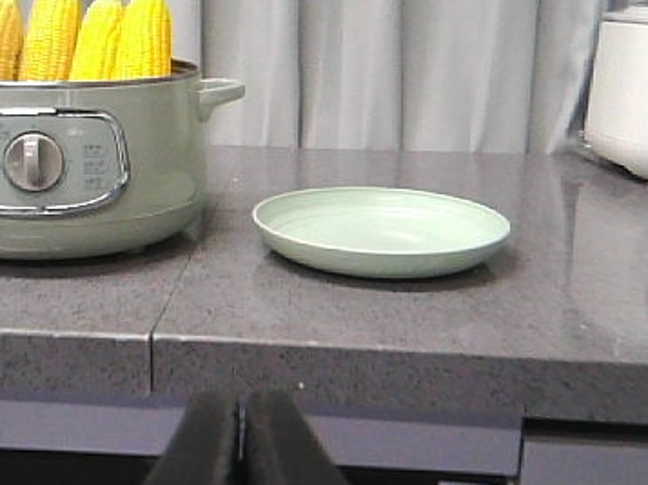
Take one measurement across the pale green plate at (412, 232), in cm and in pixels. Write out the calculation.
Actual span ≈ 18.4 cm
Edge pixels: (262, 232), (509, 232)
Span in the image = 509 − 262 = 247 px
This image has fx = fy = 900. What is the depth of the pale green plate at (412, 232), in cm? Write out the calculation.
Distance = focal length × actual span / span in the image = 900 × 18.4 / 247 = 67.0 cm
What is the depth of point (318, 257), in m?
0.635
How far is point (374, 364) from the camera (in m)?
0.531
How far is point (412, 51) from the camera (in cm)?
111.5
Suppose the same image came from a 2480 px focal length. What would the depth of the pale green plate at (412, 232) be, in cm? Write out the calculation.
Distance = focal length × actual span / span in the image = 2480 × 18.4 / 247 = 184.7 cm
